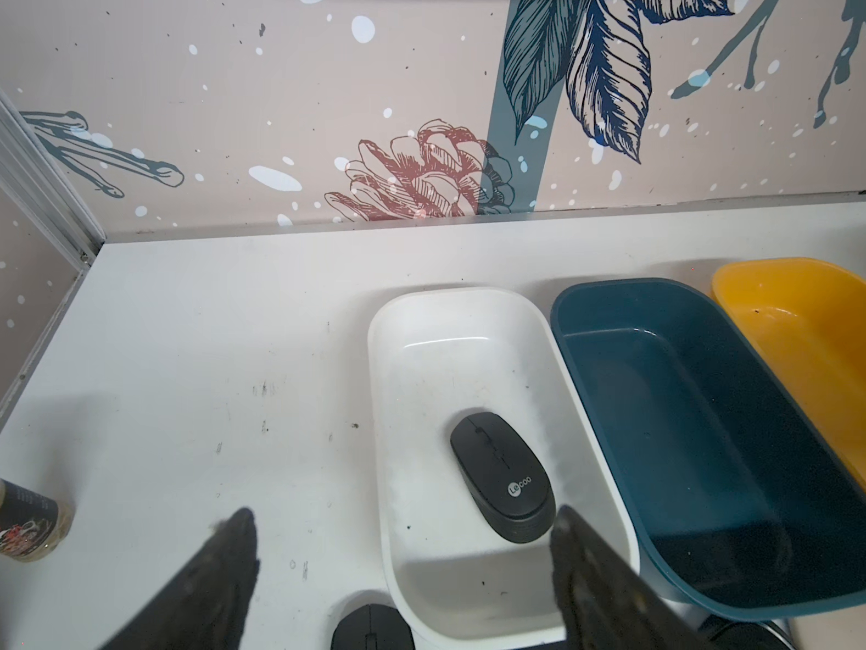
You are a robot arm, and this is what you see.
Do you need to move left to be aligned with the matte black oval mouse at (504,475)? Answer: nope
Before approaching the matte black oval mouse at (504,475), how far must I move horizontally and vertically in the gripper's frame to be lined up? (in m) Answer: right by 0.08, then down by 0.15
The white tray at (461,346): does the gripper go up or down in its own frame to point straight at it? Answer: down
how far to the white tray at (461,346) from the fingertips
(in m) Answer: 0.30
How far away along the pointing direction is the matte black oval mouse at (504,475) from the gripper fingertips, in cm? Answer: 14
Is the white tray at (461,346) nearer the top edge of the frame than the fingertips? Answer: yep
